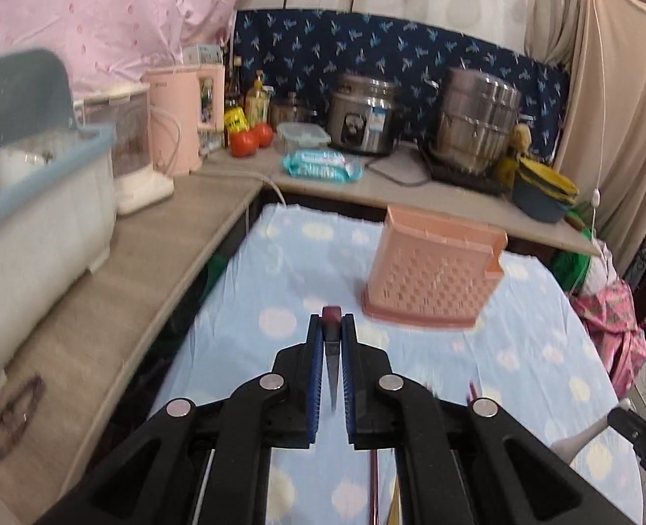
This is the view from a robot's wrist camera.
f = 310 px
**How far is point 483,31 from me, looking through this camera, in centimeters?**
That's 88.0 cm.

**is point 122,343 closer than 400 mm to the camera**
Yes

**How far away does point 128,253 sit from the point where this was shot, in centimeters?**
Depth: 37.9 cm.

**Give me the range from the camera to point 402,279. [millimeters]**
375 mm from the camera.

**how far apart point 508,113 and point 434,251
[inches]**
Roughly 27.5 in in a straight line.

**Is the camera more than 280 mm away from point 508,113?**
Yes

